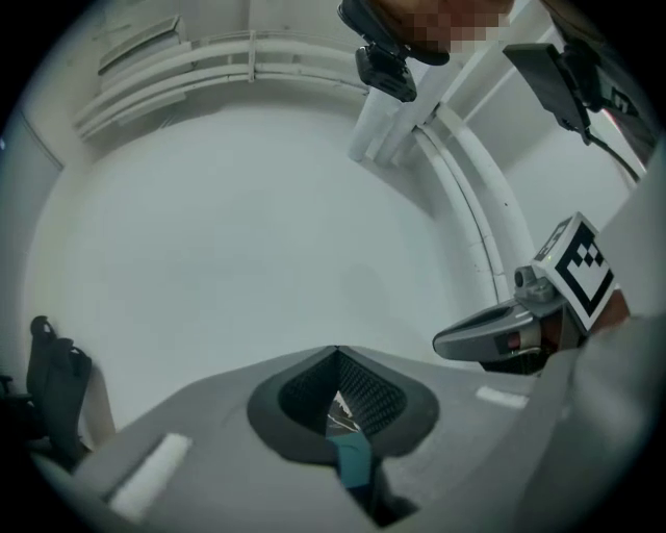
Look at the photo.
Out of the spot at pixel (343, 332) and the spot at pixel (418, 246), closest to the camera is the spot at pixel (343, 332).
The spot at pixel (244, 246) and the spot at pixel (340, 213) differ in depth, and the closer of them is the spot at pixel (244, 246).
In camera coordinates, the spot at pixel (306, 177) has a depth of 765 mm.
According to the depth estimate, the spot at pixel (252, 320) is 522 mm from the camera.
